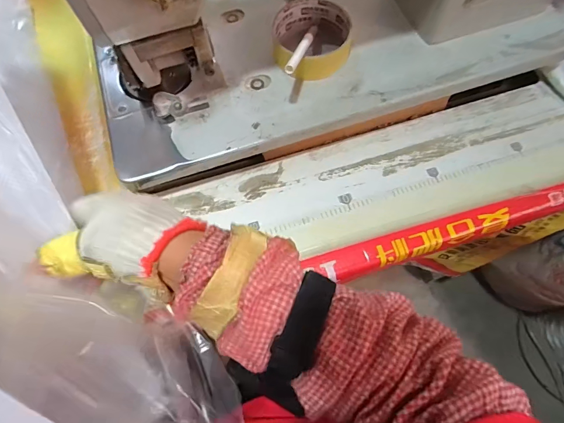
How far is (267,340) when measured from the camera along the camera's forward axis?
224 millimetres

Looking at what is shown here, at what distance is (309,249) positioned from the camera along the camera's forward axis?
0.349 meters

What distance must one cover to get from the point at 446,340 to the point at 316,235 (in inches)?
6.30

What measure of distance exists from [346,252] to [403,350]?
146 mm

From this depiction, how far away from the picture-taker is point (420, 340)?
216 mm

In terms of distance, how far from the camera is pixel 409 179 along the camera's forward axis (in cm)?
37.7

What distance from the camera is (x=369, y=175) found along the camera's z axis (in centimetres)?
37.9

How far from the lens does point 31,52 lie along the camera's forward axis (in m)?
0.403

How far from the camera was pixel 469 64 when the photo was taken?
36.0 cm

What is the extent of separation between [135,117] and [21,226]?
15.3cm

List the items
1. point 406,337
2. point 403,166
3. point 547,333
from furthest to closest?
point 547,333 > point 403,166 > point 406,337

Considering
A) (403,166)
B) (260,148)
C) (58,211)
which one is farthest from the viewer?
(403,166)

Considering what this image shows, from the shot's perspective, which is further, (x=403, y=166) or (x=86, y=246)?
(x=403, y=166)

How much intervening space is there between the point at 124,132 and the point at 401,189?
0.291 metres

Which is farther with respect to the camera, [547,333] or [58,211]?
[547,333]

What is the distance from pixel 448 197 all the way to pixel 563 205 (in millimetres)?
123

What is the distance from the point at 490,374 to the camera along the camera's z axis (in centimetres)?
20.4

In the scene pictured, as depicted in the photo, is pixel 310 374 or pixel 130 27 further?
pixel 130 27

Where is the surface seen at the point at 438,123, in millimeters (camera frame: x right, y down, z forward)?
(181, -101, 401)

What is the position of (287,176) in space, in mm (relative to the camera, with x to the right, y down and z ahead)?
(6, -39, 380)

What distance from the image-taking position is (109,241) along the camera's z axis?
0.229 metres

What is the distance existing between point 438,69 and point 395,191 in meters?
0.132

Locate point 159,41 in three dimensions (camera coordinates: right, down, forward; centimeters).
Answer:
(-10.2, -14.1, 28.9)
